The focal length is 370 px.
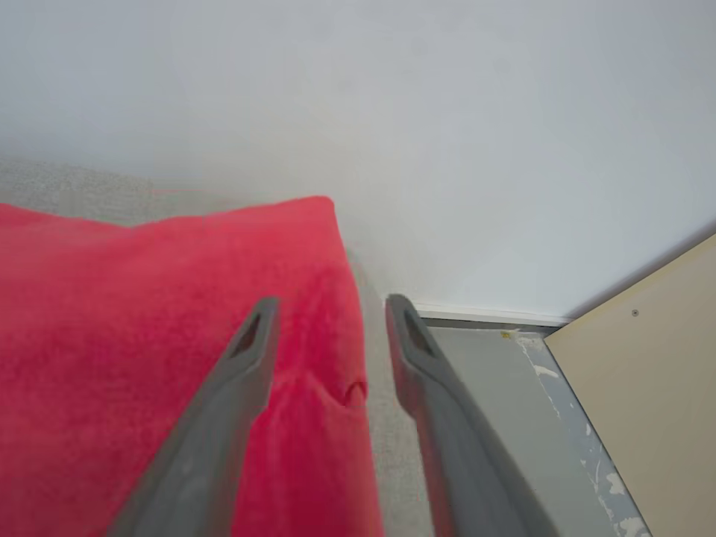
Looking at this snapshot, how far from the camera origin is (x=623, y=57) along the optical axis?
355 mm

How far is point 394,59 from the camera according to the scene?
0.31 meters

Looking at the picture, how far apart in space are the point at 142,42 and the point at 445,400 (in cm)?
31.4

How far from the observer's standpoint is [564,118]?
390mm

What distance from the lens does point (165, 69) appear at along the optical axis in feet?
0.90

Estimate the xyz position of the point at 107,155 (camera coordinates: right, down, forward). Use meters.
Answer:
(-0.212, -0.096, 0.306)

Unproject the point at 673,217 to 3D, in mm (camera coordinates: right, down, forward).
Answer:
(487, -79, 567)

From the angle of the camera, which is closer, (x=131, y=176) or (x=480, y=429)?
(x=480, y=429)

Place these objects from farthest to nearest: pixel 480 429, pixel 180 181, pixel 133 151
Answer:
pixel 180 181 → pixel 133 151 → pixel 480 429

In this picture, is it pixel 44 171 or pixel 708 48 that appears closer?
pixel 44 171

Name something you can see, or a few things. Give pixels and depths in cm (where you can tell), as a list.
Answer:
- beige panel (703, 373): 54.8 cm
- red garment (92, 358)
- pale wall (390, 111): 34.2 cm

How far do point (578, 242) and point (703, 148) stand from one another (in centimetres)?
18.1

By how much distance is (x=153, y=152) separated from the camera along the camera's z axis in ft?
1.03

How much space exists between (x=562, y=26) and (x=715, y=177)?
392mm

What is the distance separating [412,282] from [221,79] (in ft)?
1.16

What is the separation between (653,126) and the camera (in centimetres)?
42.4

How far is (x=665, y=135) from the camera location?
0.44m

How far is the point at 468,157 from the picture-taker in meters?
0.40
